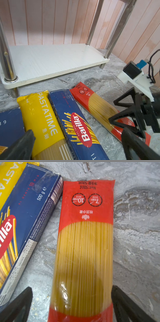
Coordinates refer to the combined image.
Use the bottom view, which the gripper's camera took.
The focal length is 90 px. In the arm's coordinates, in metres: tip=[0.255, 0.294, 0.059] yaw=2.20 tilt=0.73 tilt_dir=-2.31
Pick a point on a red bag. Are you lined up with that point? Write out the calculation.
Red bag: at (85, 245)
Spot straight below the gripper: (72, 286)
Error right in the image ~ 0.018 m
Error up in the image ~ 0.050 m
Image right, in the arm's axes = (cos(yaw), sin(yaw)) = (cos(2.20), sin(2.20)) = (-0.589, 0.808)
Image up, in the arm's axes = (-sin(yaw), cos(yaw)) = (-0.808, -0.589)
Move = error right * image right + error up * image up = 0.018 * (-0.589, 0.808) + 0.050 * (-0.808, -0.589) = (-0.051, -0.015) m
Goal = tip + move = (0.255, 0.294) + (-0.051, -0.015) = (0.204, 0.279) m
Length of the move = sqrt((-0.051)**2 + (-0.015)**2) = 0.053 m
Lined up (within 0.02 m)? 0.053 >= 0.02, so no
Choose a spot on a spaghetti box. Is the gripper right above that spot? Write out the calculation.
Spaghetti box: at (26, 207)
Spot straight below the gripper: (72, 286)
Error right in the image ~ -0.065 m
Error up in the image ~ 0.103 m
Image right, in the arm's axes = (cos(yaw), sin(yaw)) = (cos(2.20), sin(2.20)) = (-0.589, 0.808)
Image up, in the arm's axes = (-sin(yaw), cos(yaw)) = (-0.808, -0.589)
Move = error right * image right + error up * image up = -0.065 * (-0.589, 0.808) + 0.103 * (-0.808, -0.589) = (-0.045, -0.113) m
Goal = tip + move = (0.255, 0.294) + (-0.045, -0.113) = (0.210, 0.181) m
Length of the move = sqrt((-0.045)**2 + (-0.113)**2) = 0.122 m
Lined up (within 0.02 m)? 0.122 >= 0.02, so no
